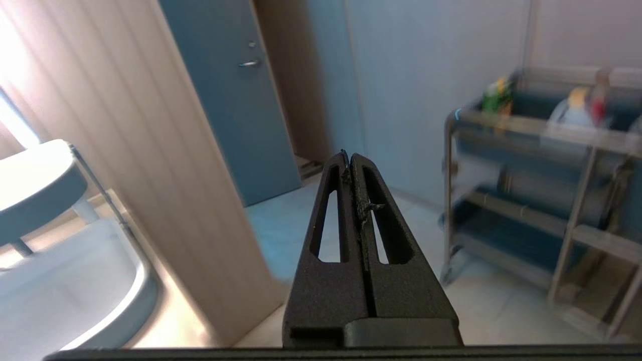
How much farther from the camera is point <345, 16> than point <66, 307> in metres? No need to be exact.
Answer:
1.0
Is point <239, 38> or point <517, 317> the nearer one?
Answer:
point <517, 317>
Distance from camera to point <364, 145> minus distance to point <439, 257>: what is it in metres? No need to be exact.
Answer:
0.4
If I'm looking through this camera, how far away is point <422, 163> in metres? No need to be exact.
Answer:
1.8
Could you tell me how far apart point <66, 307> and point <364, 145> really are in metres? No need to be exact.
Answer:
1.7
